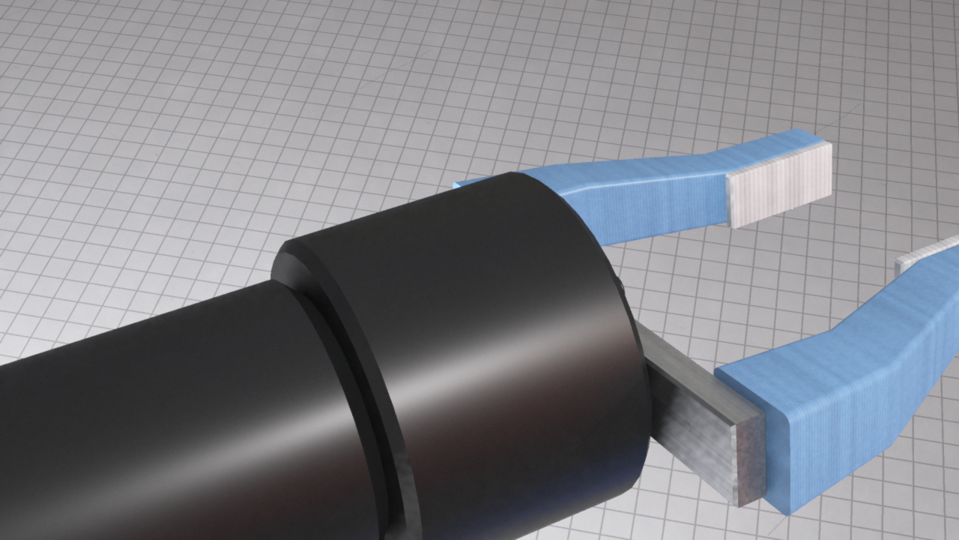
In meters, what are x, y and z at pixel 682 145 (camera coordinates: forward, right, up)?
(0.828, 0.127, 0.078)

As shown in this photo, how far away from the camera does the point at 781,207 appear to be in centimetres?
27.1

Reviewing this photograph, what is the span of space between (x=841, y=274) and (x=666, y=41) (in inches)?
9.03

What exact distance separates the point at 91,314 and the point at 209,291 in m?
0.066

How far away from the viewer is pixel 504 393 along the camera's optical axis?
0.629ft

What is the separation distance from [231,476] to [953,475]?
55.4cm

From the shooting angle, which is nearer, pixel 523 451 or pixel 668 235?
pixel 523 451

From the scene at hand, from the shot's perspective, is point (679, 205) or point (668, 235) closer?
point (679, 205)

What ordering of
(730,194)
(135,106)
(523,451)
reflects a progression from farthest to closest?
1. (135,106)
2. (730,194)
3. (523,451)

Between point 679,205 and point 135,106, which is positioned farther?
point 135,106

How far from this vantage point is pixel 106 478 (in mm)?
177

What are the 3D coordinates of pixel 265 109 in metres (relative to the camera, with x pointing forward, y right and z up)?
(0.856, -0.138, 0.103)

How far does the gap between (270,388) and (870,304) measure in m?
0.095

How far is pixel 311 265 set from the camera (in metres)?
0.198

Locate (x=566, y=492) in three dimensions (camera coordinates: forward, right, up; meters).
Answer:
(0.204, 0.013, -0.034)

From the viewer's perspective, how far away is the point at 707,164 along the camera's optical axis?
26.8 centimetres

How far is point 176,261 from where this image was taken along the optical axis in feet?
2.512

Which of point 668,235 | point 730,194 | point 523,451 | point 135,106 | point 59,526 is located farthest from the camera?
point 135,106

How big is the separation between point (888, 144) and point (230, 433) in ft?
2.342

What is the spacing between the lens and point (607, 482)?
20.8 centimetres

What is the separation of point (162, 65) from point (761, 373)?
0.756 meters

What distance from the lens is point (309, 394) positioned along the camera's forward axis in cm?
18.8

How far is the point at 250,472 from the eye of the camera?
18.3 cm
